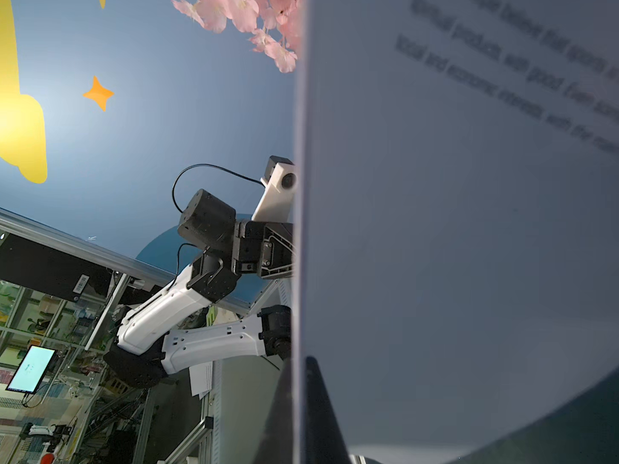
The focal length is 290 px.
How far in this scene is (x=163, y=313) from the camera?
19.11 inches

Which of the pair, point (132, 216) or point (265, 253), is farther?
point (132, 216)

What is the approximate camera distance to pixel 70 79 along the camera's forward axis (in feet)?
1.820

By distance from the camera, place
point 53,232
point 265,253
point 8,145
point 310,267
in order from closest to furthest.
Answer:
1. point 310,267
2. point 265,253
3. point 8,145
4. point 53,232

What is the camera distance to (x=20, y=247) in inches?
30.70

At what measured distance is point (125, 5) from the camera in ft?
1.687

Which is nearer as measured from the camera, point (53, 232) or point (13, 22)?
point (13, 22)

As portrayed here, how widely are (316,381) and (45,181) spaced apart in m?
0.864

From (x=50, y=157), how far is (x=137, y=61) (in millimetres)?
299

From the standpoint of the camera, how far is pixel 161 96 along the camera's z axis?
0.613m

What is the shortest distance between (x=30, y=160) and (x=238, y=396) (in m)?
0.776

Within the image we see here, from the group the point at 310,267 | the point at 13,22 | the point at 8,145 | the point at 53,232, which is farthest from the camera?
the point at 53,232

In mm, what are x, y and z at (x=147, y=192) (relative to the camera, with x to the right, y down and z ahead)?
(-424, -97, 722)

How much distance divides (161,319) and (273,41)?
443 mm

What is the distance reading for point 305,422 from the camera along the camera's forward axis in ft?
0.234

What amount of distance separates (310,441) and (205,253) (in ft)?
1.289

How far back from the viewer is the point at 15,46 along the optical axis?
1.660 ft

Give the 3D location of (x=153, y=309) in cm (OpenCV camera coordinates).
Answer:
(-26.9, 12.3, 48.6)

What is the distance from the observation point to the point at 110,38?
0.535 metres

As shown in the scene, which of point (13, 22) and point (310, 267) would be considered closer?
point (310, 267)

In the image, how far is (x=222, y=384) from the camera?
3.148 ft

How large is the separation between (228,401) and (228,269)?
2.071 feet

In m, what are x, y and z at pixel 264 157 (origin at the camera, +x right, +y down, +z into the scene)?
(-0.119, -0.186, 0.742)
